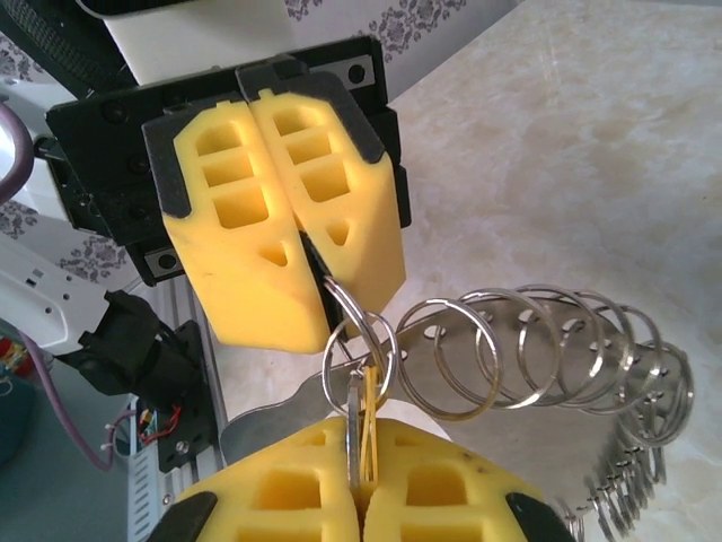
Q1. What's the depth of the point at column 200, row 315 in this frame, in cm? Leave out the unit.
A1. 60.7

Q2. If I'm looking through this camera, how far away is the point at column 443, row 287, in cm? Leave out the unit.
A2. 43.7

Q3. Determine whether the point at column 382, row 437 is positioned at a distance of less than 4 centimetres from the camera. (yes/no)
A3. No.

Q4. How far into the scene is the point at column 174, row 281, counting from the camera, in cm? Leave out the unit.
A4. 69.7

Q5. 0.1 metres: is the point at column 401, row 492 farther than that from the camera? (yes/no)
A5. No.

